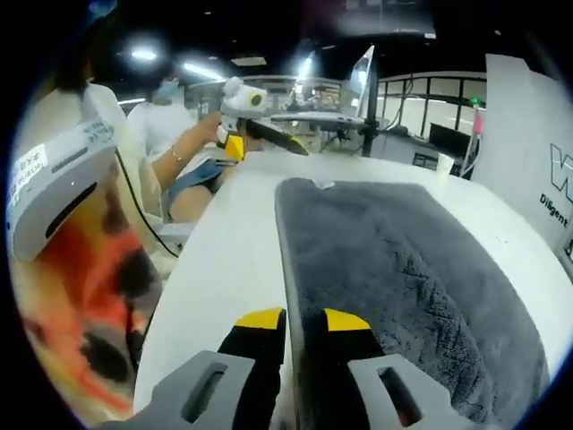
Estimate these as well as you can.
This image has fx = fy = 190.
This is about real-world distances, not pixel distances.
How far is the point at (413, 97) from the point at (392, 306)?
514.3 cm.
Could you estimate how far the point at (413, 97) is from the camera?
317.5 cm.
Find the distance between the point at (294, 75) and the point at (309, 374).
601.9 cm.
